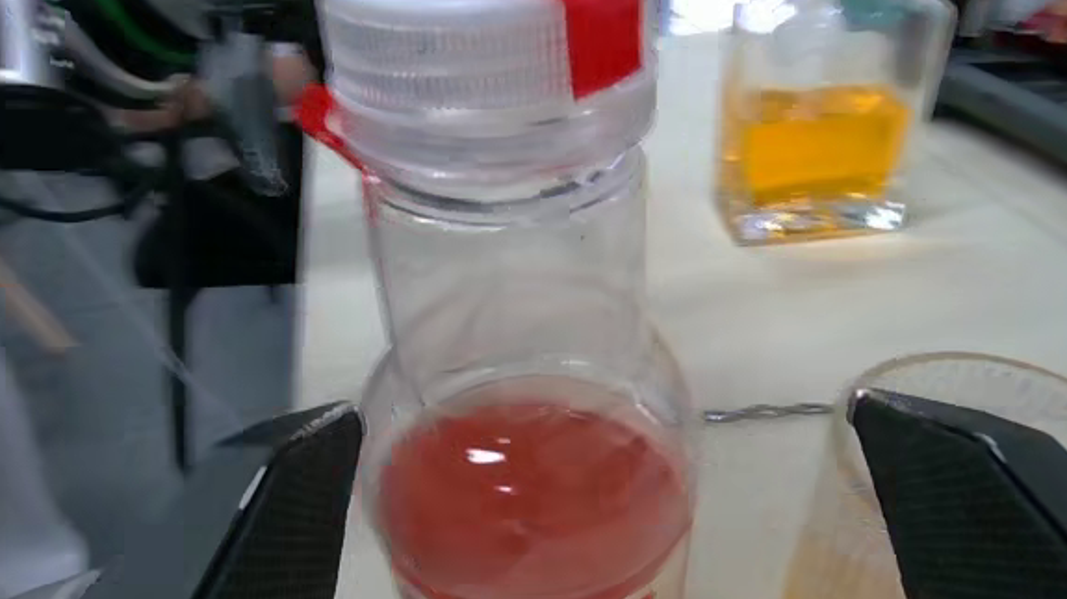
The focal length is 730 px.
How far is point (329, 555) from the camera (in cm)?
8.7
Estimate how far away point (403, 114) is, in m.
0.080
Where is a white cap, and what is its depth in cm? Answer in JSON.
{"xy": [492, 52], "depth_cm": 7.5}
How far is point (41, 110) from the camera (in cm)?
29.9
